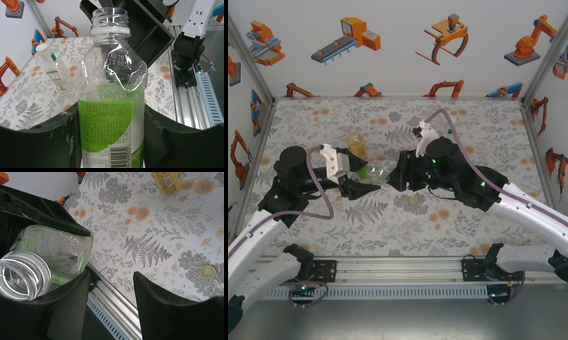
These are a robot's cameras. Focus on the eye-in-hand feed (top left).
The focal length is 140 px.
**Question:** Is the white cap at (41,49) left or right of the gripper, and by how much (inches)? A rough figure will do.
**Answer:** 8 inches left to line up with the white cap at (41,49).

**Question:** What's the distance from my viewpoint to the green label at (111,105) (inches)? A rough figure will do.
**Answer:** The camera is 4 inches from the green label at (111,105).

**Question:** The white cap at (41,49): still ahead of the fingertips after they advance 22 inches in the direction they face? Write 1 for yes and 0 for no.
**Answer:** 0

